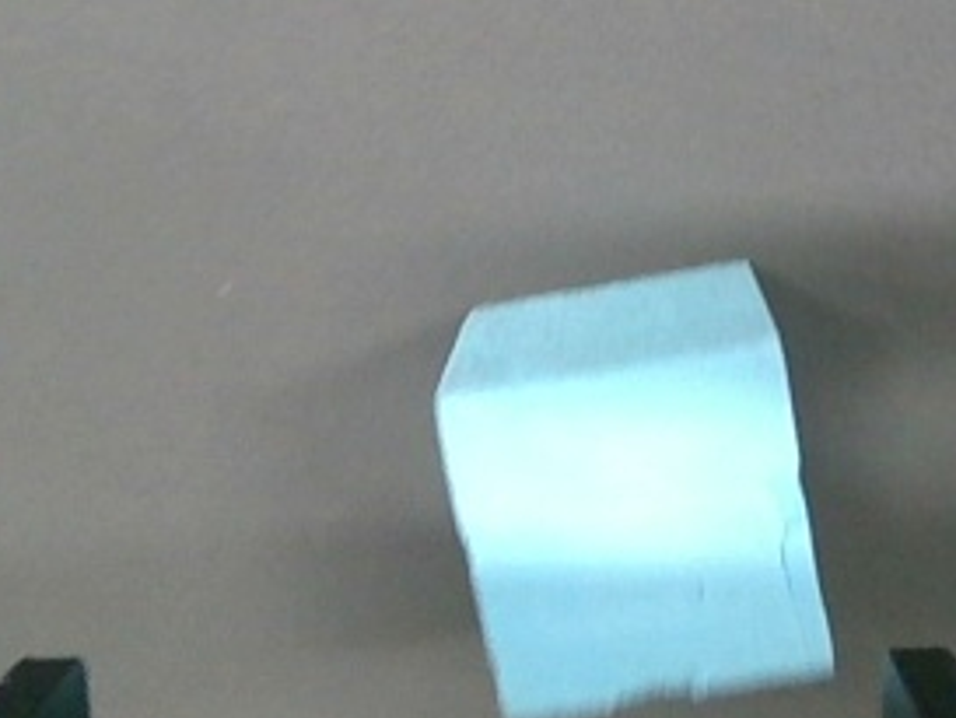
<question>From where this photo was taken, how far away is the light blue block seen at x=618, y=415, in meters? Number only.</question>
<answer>0.217</answer>
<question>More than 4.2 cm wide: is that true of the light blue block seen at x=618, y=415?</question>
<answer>Yes</answer>
